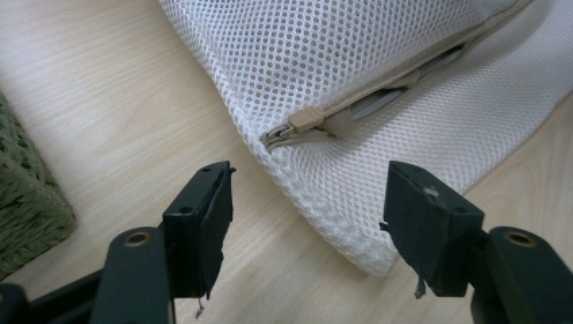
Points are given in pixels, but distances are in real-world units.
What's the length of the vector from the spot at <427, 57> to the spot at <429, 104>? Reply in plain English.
Best guess: 1.2 in.

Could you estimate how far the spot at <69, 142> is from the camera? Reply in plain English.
I'd estimate 6.8 in.

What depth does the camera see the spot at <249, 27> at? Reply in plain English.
Its depth is about 6.0 in.

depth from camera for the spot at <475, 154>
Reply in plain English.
Around 6.6 in.

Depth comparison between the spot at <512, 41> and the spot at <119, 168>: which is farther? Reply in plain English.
The spot at <512, 41> lies farther out.

